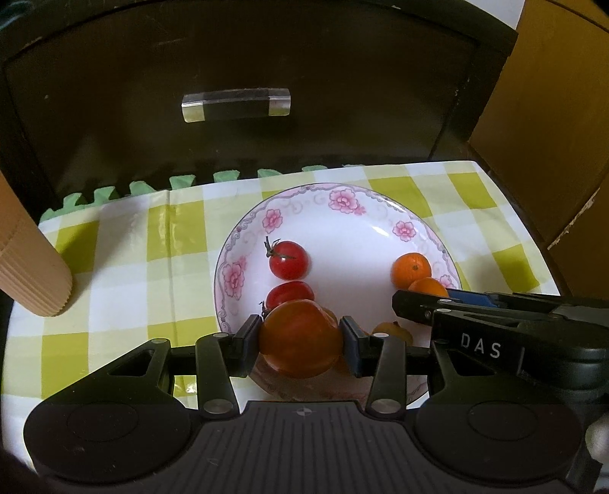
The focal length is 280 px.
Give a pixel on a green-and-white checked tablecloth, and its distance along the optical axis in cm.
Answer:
[125,243], 21.9 cm

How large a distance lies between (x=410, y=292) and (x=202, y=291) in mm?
150

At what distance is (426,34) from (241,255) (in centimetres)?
25.1

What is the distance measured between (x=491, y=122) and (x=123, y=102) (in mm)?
910

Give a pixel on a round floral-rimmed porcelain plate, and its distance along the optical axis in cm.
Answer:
[414,224], 22.9 cm

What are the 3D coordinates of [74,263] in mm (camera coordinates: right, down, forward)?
(-211, 6, 200)

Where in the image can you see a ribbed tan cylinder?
(32, 266)

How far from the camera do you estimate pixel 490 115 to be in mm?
653

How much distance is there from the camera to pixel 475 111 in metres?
0.254

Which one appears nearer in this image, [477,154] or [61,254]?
[61,254]

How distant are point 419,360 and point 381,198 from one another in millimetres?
170

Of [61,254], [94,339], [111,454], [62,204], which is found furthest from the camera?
[62,204]

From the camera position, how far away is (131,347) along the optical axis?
0.577ft

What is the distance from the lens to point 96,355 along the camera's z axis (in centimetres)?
16.5

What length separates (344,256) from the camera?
232 mm

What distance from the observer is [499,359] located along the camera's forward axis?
0.078 m

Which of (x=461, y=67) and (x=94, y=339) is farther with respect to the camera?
(x=461, y=67)

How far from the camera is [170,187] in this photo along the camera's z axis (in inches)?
10.51

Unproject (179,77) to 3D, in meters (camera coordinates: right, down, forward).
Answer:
(-0.101, -0.146, 0.182)

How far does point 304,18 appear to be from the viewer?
16.2 centimetres
